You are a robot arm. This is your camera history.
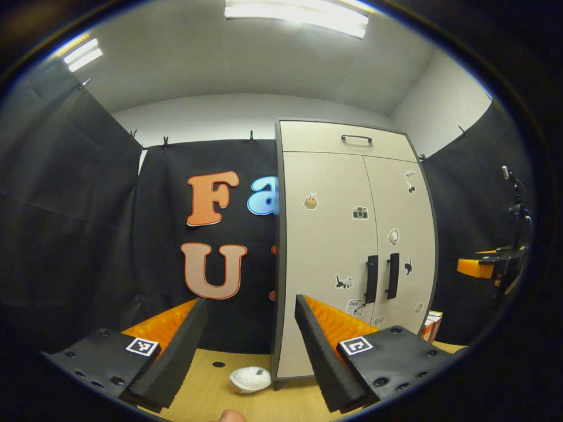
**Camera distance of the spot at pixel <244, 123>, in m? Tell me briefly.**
The spot at pixel <244, 123> sits about 1.83m away.

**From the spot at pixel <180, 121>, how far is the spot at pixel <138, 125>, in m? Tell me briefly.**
Roughly 0.66m.

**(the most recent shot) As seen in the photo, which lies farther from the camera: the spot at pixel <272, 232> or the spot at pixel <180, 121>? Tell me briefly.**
The more distant is the spot at pixel <180, 121>.

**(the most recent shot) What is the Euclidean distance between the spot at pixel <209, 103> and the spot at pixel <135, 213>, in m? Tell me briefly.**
The distance is about 1.91m.

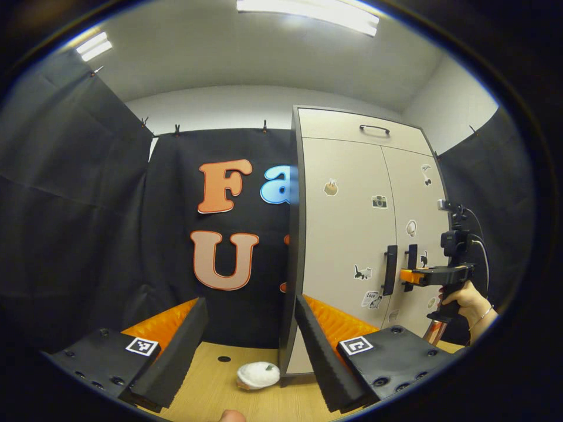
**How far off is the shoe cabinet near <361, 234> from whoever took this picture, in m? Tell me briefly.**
I'd estimate 0.45m.

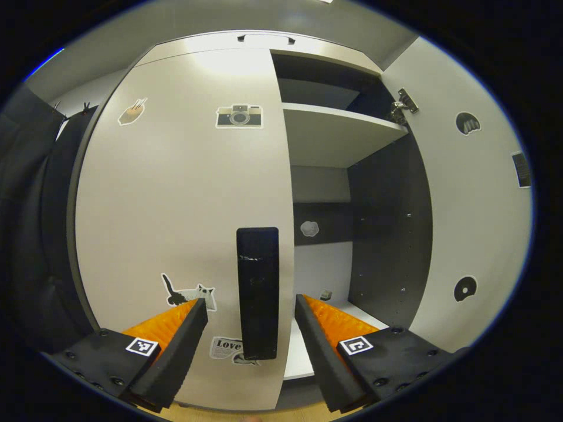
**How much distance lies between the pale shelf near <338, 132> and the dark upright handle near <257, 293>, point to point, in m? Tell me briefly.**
roughly 0.32m

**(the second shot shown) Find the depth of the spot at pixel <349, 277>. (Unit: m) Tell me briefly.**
The camera is 0.42m from the spot at pixel <349, 277>.

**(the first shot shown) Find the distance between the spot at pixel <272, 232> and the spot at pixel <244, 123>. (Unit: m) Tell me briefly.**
It comes to 1.57m.

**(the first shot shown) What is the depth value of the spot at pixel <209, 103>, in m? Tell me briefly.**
1.85m from the camera.

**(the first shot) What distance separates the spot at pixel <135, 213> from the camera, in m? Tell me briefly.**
The spot at pixel <135, 213> sits about 0.74m away.

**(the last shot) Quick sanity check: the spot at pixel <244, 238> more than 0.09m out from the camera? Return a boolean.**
True

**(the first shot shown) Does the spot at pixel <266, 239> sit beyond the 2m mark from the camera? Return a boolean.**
False

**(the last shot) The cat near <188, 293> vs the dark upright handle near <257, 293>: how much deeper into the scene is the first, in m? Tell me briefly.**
Close to 0.02m.

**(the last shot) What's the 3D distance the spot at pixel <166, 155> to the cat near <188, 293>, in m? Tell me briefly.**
Roughly 0.16m in a straight line.

